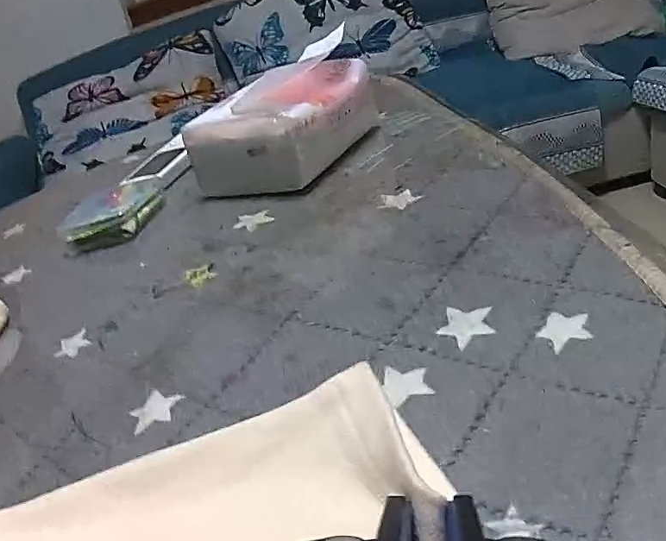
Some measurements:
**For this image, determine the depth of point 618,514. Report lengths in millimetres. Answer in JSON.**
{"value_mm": 152}

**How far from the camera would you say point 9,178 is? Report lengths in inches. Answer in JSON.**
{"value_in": 64.2}

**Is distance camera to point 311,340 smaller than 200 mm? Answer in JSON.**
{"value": false}

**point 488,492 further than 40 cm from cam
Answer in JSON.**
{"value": false}

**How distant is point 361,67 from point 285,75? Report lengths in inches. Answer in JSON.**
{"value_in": 2.3}

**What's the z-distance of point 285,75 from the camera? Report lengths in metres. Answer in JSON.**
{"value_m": 0.422}

